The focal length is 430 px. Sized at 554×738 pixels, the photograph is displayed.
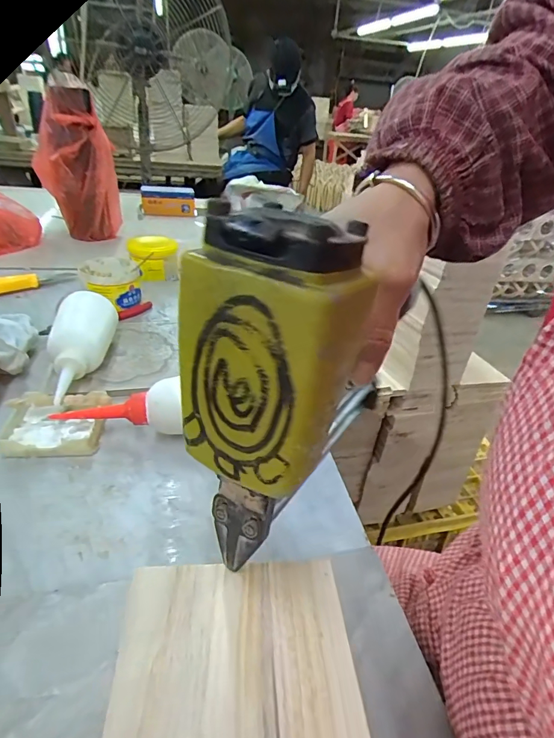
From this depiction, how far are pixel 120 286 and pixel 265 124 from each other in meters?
2.361

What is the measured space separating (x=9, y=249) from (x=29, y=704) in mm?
760

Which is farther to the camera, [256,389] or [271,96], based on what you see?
[271,96]

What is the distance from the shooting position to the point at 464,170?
0.760ft

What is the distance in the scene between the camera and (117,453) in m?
0.380

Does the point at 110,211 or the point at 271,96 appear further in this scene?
the point at 271,96

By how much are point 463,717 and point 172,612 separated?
146 mm

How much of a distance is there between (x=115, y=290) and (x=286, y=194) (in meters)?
1.670

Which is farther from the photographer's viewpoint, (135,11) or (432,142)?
(135,11)

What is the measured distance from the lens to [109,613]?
0.847 feet

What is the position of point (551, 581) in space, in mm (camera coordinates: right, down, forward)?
(70, 54, 110)

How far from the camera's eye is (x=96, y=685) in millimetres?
226

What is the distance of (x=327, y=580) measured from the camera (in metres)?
0.221

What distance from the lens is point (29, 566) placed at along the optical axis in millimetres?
284

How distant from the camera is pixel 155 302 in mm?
626

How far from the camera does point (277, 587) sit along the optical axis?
21.5 cm

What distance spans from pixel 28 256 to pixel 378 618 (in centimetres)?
81.6

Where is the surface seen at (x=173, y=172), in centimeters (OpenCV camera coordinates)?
(-44.5, -84.2, 184.2)

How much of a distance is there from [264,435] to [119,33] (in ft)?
5.092

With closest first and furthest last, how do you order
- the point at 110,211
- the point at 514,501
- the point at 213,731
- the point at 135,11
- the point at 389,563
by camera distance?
1. the point at 514,501
2. the point at 213,731
3. the point at 389,563
4. the point at 110,211
5. the point at 135,11

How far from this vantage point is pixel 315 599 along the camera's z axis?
212 millimetres

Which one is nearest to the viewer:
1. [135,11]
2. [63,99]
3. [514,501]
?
[514,501]

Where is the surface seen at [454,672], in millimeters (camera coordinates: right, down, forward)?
(91, 156, 221)
